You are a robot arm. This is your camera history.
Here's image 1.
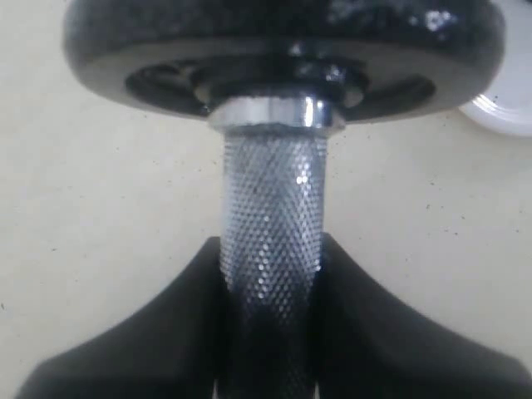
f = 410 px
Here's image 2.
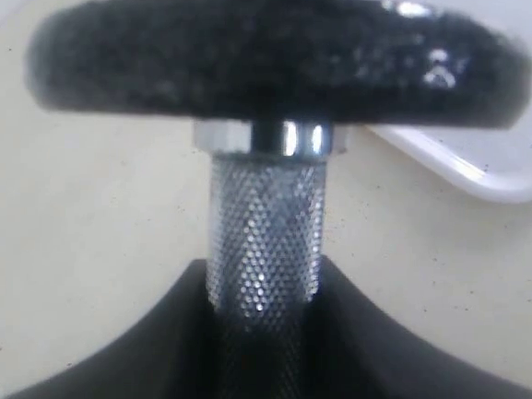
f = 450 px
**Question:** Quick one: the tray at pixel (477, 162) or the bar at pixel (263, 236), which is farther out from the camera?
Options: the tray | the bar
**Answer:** the tray

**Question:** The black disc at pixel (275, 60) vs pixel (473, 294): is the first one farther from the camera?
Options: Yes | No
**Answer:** No

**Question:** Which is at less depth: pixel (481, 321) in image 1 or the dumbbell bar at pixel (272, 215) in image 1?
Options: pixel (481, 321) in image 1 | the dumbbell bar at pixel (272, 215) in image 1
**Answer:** the dumbbell bar at pixel (272, 215) in image 1

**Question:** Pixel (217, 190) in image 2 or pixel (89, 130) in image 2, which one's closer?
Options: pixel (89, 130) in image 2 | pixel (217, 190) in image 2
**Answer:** pixel (217, 190) in image 2

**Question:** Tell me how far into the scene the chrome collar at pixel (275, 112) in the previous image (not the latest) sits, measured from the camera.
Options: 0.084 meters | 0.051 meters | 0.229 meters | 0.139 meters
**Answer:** 0.084 meters

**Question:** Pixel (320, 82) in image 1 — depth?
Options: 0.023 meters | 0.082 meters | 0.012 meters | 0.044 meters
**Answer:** 0.082 meters

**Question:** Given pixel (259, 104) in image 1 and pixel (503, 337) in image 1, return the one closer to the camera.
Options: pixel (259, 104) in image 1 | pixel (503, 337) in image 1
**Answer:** pixel (259, 104) in image 1

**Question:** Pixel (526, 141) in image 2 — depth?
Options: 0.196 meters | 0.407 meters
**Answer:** 0.196 meters

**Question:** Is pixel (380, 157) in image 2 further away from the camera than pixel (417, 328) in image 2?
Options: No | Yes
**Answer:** Yes

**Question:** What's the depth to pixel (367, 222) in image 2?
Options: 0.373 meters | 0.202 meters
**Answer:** 0.202 meters

